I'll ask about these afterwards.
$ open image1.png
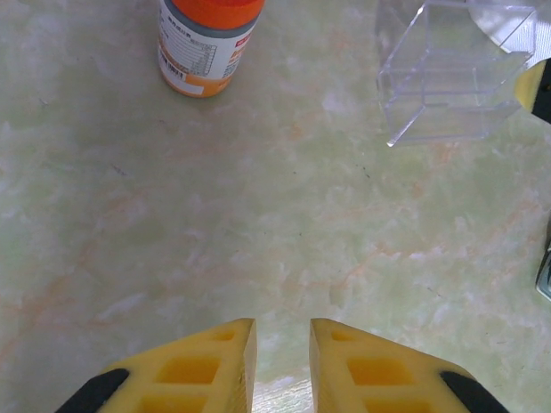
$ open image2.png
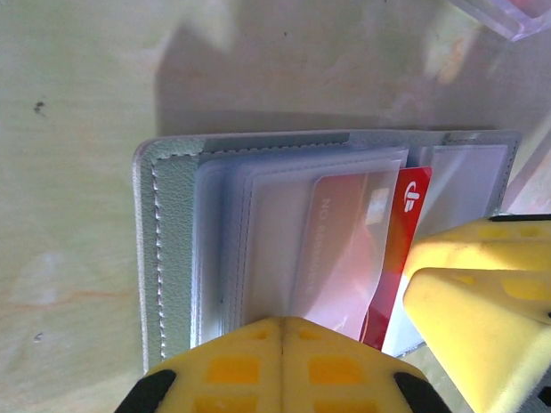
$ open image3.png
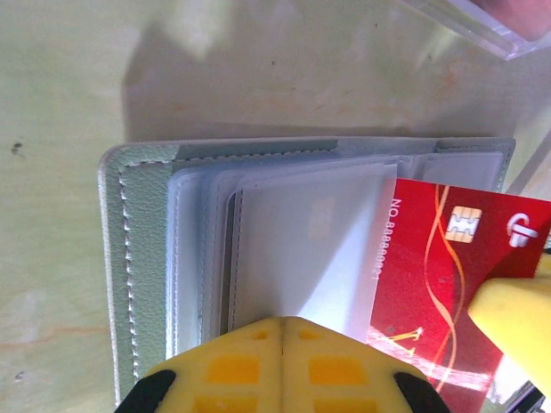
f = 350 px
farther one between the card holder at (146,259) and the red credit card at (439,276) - The red credit card
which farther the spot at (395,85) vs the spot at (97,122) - The spot at (395,85)
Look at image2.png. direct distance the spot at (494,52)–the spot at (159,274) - 13.7 cm
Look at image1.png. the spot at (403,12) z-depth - 32.4 cm
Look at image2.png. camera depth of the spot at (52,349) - 7.5 cm
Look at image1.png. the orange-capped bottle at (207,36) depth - 17.5 cm
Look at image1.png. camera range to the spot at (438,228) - 31.2 cm
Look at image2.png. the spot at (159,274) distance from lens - 7.9 cm
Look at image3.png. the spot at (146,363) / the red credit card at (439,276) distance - 8.8 cm
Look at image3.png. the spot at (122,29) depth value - 5.9 cm
